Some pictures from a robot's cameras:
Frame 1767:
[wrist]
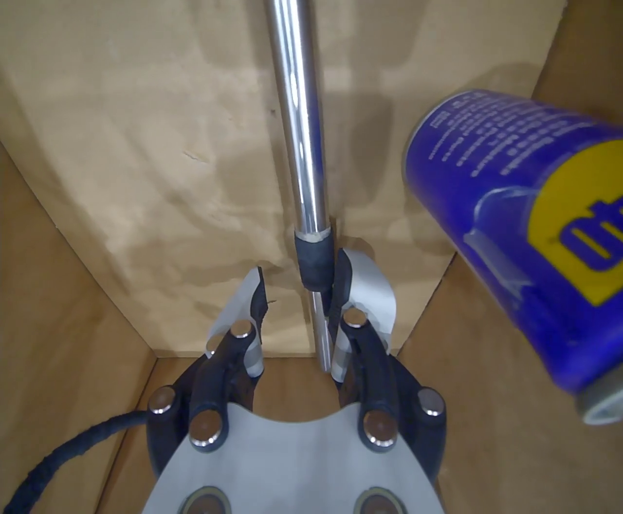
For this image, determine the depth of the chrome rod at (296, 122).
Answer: 80 millimetres
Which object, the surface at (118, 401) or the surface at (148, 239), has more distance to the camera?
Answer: the surface at (118, 401)
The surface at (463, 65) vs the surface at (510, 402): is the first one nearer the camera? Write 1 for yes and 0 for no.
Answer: 1
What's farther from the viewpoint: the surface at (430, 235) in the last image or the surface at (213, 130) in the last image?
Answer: the surface at (430, 235) in the last image
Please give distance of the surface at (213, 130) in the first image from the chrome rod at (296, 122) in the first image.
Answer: 35 millimetres
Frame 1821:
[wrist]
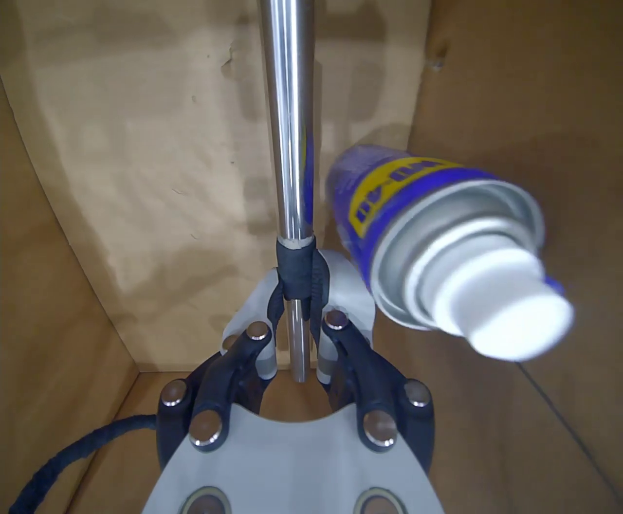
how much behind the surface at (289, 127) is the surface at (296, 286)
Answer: 38 millimetres
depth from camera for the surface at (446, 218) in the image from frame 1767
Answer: 76 millimetres
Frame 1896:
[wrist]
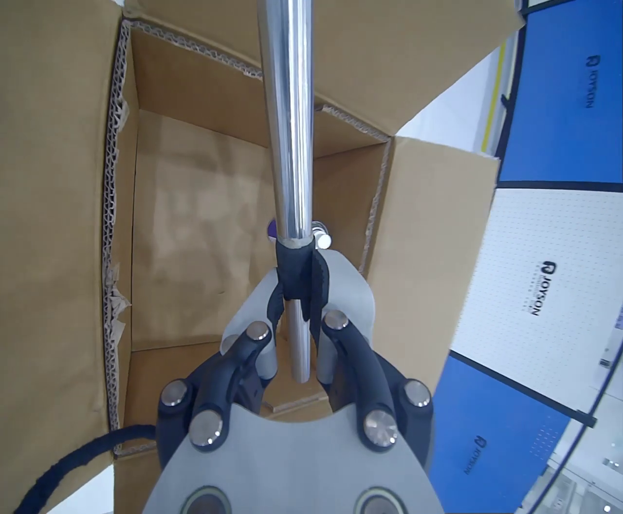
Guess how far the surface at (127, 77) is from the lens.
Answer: 141 millimetres
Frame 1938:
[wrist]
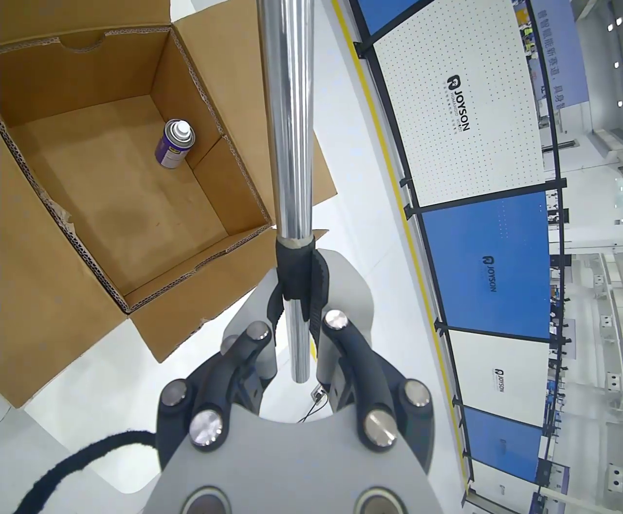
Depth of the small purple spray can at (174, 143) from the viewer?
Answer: 346 millimetres
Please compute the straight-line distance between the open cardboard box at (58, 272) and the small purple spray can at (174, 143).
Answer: 233 millimetres
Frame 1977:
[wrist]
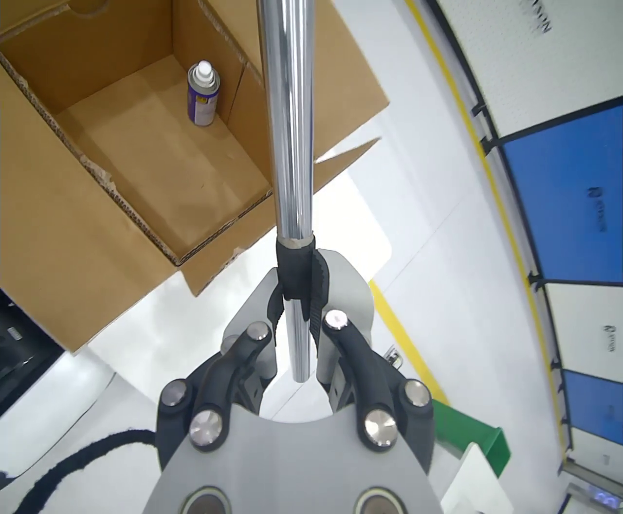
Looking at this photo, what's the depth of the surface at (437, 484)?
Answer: 1656 millimetres
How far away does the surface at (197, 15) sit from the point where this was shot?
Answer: 283 millimetres
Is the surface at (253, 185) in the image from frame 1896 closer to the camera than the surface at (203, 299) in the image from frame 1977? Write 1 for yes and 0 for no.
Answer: 1
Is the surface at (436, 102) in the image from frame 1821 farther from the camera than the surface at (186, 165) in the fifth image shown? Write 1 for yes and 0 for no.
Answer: 0
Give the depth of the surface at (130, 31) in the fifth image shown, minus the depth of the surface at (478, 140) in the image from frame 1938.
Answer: -1413 millimetres
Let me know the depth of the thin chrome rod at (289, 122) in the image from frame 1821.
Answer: 71 millimetres
